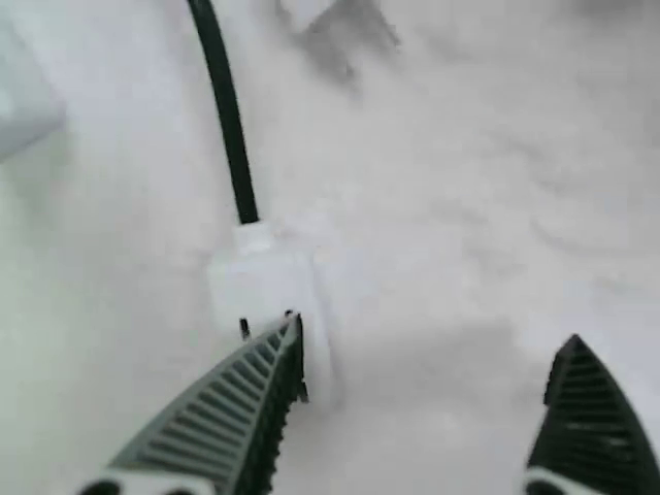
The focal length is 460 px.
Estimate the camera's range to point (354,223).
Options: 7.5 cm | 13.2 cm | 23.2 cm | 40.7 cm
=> 13.2 cm
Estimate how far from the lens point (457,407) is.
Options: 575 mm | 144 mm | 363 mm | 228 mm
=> 144 mm
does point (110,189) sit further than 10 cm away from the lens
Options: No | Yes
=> Yes
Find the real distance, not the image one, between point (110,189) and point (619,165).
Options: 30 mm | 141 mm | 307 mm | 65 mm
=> 141 mm
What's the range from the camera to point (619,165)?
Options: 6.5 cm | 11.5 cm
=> 11.5 cm
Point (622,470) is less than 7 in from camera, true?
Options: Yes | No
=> Yes
